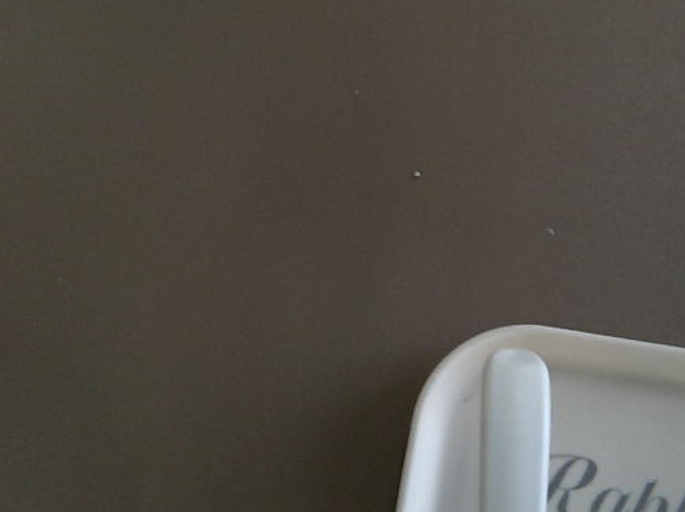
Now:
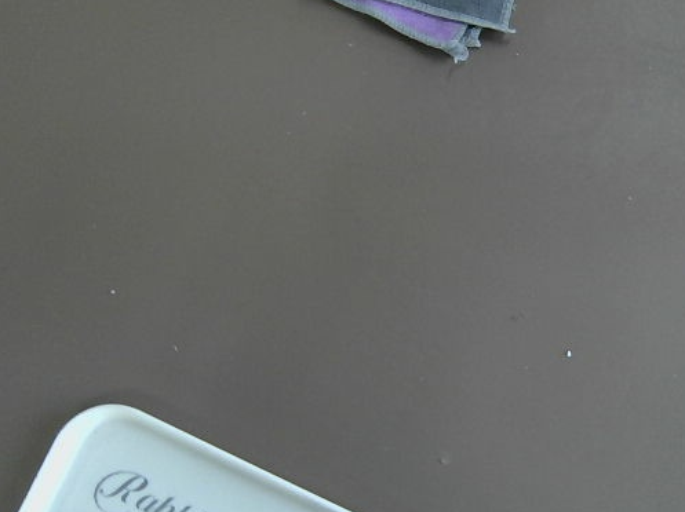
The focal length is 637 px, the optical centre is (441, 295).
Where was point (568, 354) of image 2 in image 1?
out of view
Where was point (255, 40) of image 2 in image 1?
out of view
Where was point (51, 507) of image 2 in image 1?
out of view
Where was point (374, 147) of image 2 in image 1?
out of view
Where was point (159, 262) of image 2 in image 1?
[482, 111]
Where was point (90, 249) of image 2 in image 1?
[365, 124]
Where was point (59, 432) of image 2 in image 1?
[401, 420]
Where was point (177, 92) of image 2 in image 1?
out of view
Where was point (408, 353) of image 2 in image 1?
out of view
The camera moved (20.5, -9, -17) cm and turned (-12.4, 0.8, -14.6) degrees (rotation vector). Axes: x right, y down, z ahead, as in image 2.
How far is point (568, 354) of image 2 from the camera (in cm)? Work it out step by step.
Match in image 1: out of view, so can't triangulate
Depth ~ 37.4 cm
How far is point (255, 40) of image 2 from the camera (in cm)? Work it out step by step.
Match in image 1: out of view, so can't triangulate
Depth ~ 39.9 cm
